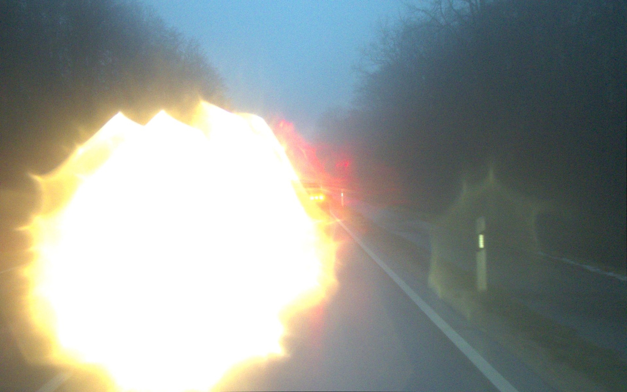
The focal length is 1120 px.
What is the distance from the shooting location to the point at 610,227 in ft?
112

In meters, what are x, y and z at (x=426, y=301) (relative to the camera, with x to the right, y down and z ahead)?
(1.45, 1.37, 14.08)

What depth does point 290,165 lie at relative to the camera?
24.9 meters

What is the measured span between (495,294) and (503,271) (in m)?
0.34

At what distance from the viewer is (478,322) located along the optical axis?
1259cm

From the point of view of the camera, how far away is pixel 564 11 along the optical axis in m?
35.3

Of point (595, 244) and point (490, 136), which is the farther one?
point (490, 136)

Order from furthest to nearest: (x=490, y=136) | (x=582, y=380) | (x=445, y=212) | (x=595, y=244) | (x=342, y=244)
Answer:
(x=490, y=136), (x=595, y=244), (x=342, y=244), (x=445, y=212), (x=582, y=380)

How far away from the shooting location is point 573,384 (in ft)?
28.5

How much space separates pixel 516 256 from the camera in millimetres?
15263

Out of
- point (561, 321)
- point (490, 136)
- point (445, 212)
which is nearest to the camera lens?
point (561, 321)

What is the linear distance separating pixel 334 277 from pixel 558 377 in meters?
16.1

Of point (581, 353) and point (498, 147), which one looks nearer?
point (581, 353)

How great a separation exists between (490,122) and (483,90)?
164 centimetres

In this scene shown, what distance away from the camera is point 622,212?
113 feet

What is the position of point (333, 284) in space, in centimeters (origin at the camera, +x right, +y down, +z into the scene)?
(50, 206, 2509)

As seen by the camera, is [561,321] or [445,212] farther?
[445,212]

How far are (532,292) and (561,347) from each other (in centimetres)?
493

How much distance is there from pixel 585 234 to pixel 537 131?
8387 millimetres

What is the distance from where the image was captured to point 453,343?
10846mm

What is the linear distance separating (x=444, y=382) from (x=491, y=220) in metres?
6.84

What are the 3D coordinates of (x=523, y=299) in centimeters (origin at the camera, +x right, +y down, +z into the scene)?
(288, 145, 1521)

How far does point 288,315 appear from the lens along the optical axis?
25006mm
